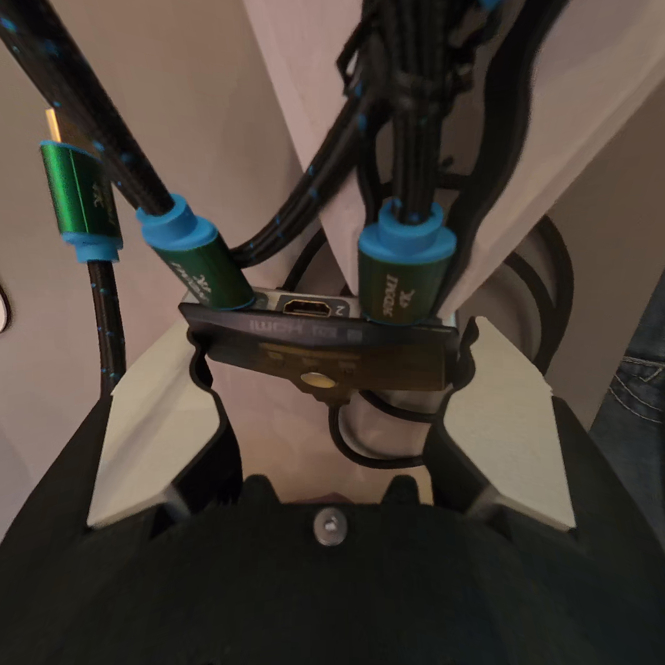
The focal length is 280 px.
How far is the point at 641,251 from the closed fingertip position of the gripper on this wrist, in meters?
0.173

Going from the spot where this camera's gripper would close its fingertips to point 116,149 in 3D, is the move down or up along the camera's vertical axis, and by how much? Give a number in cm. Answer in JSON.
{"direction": "up", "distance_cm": 2.3}

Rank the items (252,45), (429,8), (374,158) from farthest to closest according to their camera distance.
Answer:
(252,45) > (374,158) > (429,8)

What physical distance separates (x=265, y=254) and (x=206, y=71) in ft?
0.408

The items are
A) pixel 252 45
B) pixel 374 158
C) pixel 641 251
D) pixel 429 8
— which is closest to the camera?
pixel 429 8

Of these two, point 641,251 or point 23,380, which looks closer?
point 641,251

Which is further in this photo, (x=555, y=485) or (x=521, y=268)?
(x=521, y=268)

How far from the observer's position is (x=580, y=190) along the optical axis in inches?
5.64

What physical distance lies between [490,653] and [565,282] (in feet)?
0.586

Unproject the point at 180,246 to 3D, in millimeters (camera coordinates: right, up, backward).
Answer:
(-35, 20, -65)

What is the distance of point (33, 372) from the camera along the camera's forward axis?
212 mm

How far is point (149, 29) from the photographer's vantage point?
128 millimetres

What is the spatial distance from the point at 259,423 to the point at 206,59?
8.61 inches

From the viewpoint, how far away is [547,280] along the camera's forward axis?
0.162 m

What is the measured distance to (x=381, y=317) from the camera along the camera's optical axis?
0.249ft

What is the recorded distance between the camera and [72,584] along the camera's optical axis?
0.150 feet

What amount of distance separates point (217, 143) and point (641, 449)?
0.355m

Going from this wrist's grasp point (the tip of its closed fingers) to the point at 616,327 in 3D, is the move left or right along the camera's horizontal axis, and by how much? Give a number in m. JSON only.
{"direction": "right", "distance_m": 0.174}

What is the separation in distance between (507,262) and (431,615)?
0.548ft

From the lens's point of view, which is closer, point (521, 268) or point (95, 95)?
point (95, 95)

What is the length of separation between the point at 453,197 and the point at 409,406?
13.8 cm

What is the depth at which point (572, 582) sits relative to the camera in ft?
0.150

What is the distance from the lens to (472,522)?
0.049m

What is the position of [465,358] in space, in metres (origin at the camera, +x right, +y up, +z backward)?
(0.045, -0.009, -0.095)

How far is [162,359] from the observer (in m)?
0.094

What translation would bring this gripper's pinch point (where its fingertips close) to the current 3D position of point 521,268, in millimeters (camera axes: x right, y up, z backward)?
(107, 26, -16)

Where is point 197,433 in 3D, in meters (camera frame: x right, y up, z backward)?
(-0.033, -0.025, -0.069)
